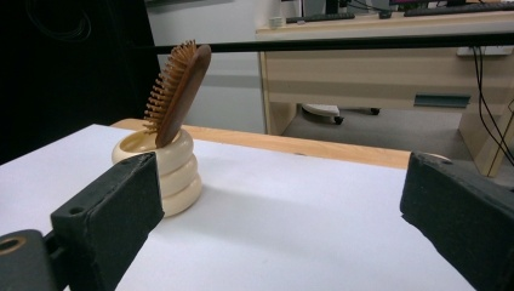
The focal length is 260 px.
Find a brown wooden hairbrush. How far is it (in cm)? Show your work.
Location: (178, 80)
Opposite edges: (154, 133), (196, 43)
Apparent span = √((196 − 154)² + (133 − 43)²) = 99 px
True span ≈ 11.2 cm
Distance from the camera = focal length × true span ÷ apparent span = 260 × 11.2 ÷ 99 = 29.4 cm
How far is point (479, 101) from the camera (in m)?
1.16
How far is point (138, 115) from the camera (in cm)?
157.9
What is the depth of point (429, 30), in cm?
105.1
